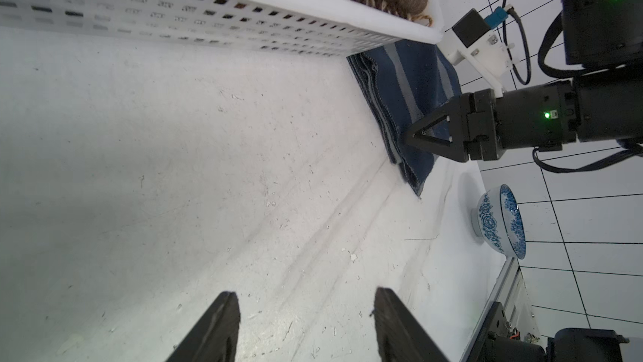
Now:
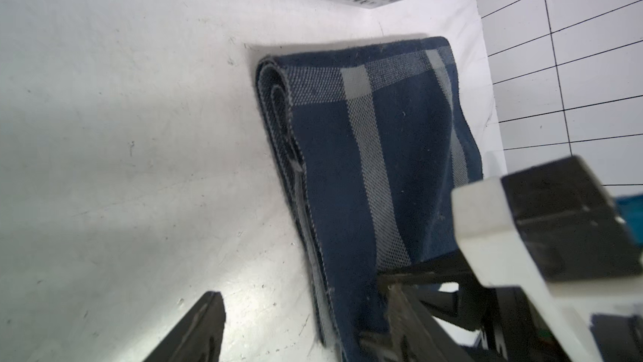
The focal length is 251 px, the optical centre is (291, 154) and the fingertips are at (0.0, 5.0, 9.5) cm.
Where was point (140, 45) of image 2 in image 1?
[150, 102]
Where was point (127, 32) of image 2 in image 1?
[140, 93]
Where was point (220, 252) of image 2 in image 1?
[212, 265]
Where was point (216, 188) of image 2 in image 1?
[209, 211]
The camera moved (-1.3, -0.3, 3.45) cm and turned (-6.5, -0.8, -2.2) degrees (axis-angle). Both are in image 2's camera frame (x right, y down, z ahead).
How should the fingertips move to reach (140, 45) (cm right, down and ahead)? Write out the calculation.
Same point in image 1: (150, 102)
Lens distortion: small, but non-square pixels can throw off triangulation
Depth by eye ≈ 12.1 cm
Right of the camera ≈ -7.3 cm
Down from the camera ≈ -5.0 cm
Offset = (right, down, depth) − fingertips = (-7.3, -5.0, 12.1) − (0.0, 5.0, 9.5) = (-7.3, -10.0, 2.6) cm
Between the fingers? no
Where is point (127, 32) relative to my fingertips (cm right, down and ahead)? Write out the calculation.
Same point in image 1: (140, 93)
Lens distortion: small, but non-square pixels can throw off triangulation
Depth by eye ≈ 11.8 cm
Right of the camera ≈ -7.8 cm
Down from the camera ≈ -5.4 cm
Offset = (right, down, depth) − fingertips = (-7.8, -5.4, 11.8) − (0.0, 5.0, 9.5) = (-7.8, -10.4, 2.3) cm
Between the fingers? no
